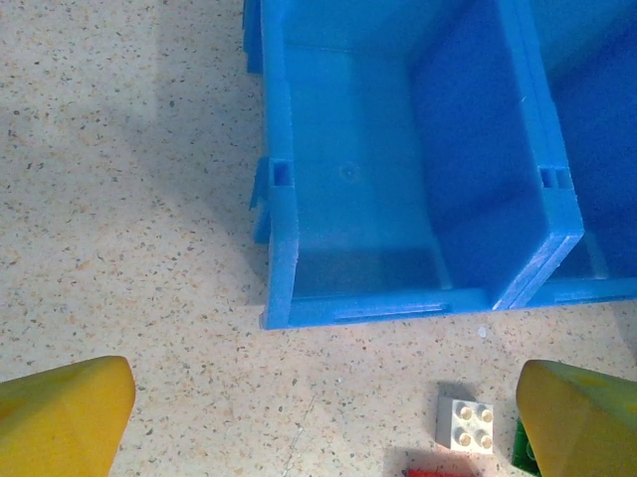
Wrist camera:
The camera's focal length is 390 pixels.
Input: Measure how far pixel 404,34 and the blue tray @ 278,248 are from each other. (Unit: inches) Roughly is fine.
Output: 9
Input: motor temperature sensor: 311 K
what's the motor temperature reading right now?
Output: the motor temperature reads 311 K.
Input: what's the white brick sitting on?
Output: a pale speckled surface
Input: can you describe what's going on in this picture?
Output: a gripper with two yellowish fingers is looking down at a pale speckled surface. blue plastic bins sit side by side at the top, and the one in full view looks empty. a few toy bricks in white, green and red are near the bottom edge.
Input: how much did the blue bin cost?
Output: can't tell from the photo
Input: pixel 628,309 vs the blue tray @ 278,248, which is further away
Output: pixel 628,309
